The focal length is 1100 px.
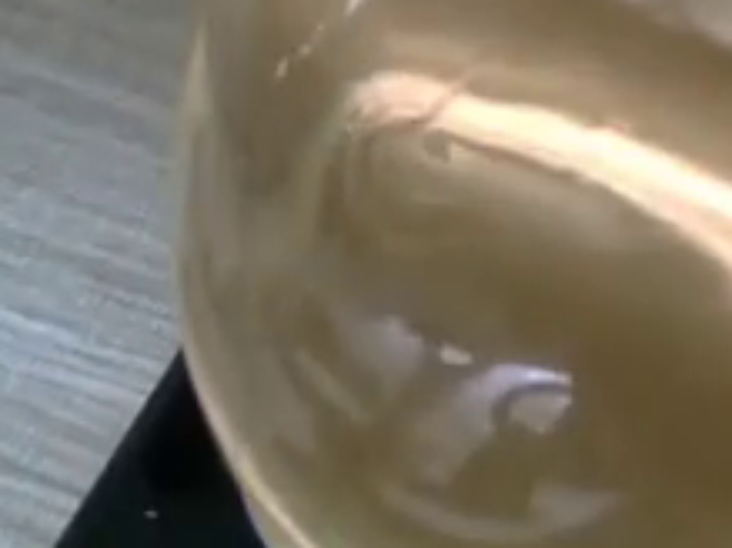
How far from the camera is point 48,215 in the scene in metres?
0.201

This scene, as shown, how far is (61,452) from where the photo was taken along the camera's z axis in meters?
0.187

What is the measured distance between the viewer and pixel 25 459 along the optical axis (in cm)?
18.7

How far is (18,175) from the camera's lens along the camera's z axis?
0.670ft

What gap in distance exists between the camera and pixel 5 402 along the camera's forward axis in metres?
0.190

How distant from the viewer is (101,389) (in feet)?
0.624
